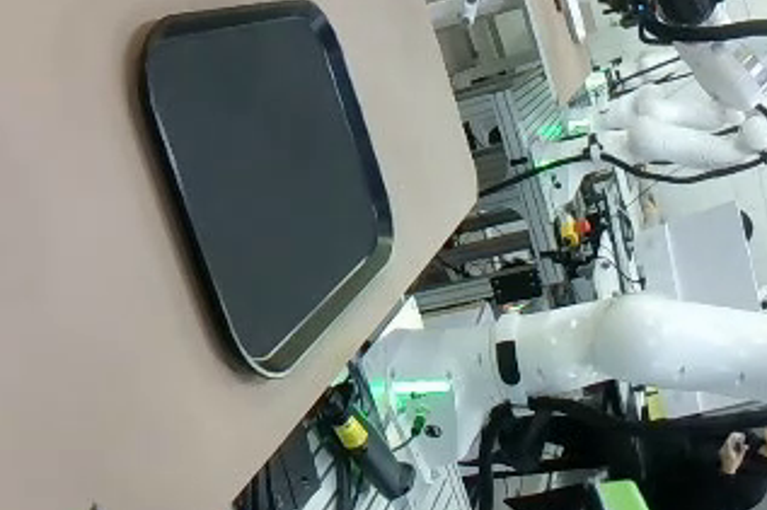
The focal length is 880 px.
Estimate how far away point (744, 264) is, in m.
2.510
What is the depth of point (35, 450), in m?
0.399
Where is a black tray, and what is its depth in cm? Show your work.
Location: (274, 175)
Edge pixels: (221, 11), (323, 331)
Size in pixels = sqrt((323 - 221)^2 + (331 - 11)^2) = 336 px
True size ≈ 26.1 cm
Distance = focal length * true size / size in pixels = 880 * 26.1 / 336 = 68.4 cm
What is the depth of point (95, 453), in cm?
43.8
